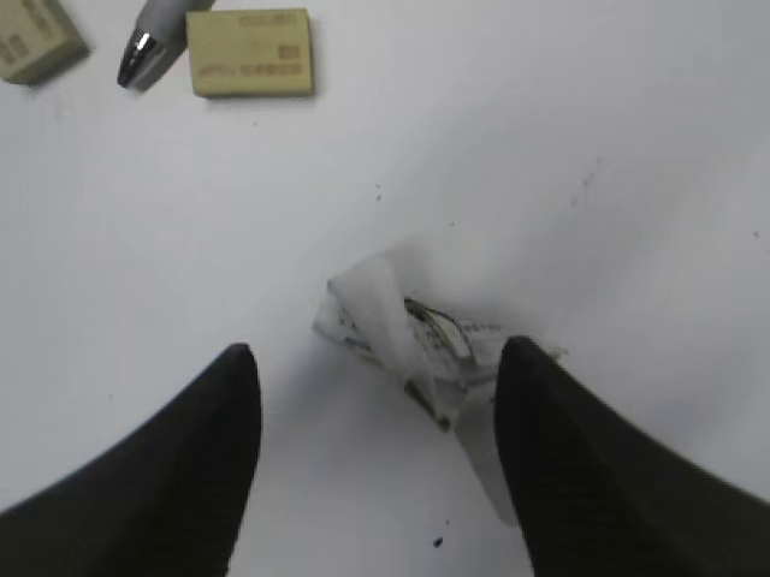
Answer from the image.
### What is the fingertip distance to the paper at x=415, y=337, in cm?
about 3.2 cm

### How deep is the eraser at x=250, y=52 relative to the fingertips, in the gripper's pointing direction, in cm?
about 6.4 cm

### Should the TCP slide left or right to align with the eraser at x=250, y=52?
left

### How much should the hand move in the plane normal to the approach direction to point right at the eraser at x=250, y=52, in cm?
3.2 cm left, 6.0 cm up

